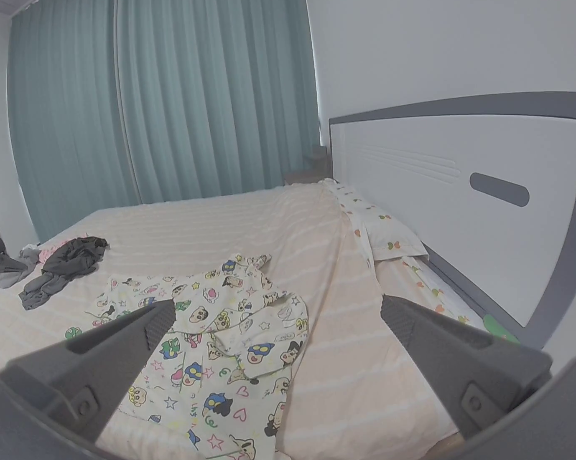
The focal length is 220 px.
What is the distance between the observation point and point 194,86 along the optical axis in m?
1.411

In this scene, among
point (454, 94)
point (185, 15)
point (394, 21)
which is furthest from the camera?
point (185, 15)

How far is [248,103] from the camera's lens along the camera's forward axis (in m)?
1.556

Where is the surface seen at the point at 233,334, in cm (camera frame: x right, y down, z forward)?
(-11.8, 23.7, 45.9)

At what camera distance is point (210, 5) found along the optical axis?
1.109 meters

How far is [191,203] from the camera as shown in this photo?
1419 mm

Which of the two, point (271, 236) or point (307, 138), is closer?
point (271, 236)

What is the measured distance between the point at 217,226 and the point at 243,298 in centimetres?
57.2

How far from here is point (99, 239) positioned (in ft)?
2.589

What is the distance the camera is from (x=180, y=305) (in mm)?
515

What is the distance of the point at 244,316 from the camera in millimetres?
493

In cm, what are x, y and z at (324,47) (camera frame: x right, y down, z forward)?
(27.5, -123.3, 116.0)

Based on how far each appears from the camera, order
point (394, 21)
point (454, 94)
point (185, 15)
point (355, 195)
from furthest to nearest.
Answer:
point (185, 15) > point (355, 195) > point (394, 21) > point (454, 94)

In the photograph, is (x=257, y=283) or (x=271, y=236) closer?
(x=257, y=283)

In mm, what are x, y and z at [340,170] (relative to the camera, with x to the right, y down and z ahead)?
(345, -375, 1343)

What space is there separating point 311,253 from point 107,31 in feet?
7.945

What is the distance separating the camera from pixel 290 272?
599 mm

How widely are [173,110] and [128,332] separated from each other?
1.943 meters

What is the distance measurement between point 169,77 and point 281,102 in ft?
3.213

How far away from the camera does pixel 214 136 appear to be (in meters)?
1.627

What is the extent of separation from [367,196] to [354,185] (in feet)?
0.498

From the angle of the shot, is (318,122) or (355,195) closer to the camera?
(355,195)

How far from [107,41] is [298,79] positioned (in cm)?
178.0
